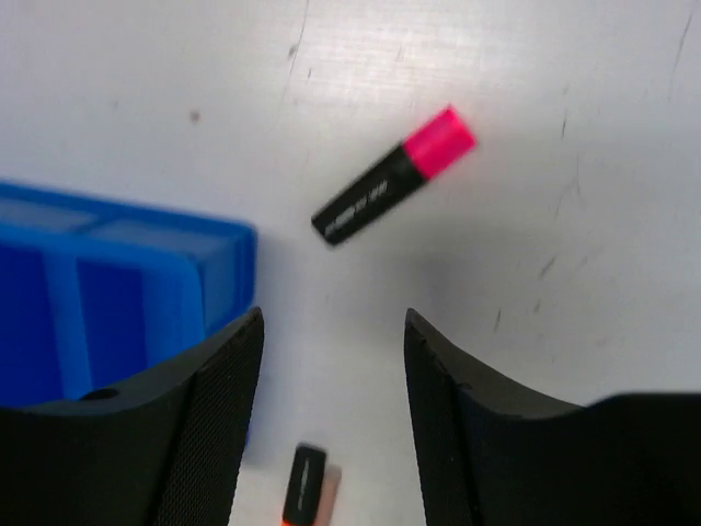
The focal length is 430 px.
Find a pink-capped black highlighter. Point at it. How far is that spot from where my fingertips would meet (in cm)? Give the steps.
Where the fingertips would meet: at (332, 317), depth ≈ 14.9 cm
Pink-capped black highlighter: at (444, 139), depth ≈ 23.1 cm
Forward = object depth - fingertip depth = 23.1 - 14.9 = 8.2 cm
Right of the fingertips ≈ 5.7 cm
Down from the fingertips ≈ -8.7 cm
Total distance = sqrt(forward^2 + right^2 + down^2) = sqrt(8.2^2 + 5.7^2 + (-8.7)^2) = 13.2 cm
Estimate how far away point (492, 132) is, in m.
0.237
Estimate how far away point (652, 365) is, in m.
0.262
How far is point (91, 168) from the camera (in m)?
0.295
